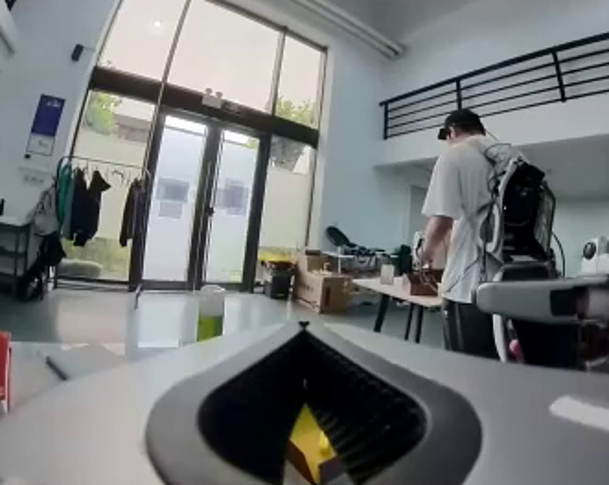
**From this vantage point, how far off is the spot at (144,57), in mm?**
In camera coordinates, the spot at (144,57) has a depth of 2877 millimetres.

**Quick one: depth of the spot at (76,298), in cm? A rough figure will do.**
The depth of the spot at (76,298) is 254 centimetres.

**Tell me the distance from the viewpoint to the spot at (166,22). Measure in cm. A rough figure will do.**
The spot at (166,22) sits 293 centimetres from the camera.

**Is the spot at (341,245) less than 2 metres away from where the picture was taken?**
No.

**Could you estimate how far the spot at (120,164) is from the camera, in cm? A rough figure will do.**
The distance from the camera to the spot at (120,164) is 291 centimetres.

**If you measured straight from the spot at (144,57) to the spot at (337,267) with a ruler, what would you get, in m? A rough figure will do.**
The distance from the spot at (144,57) to the spot at (337,267) is 4.11 metres.

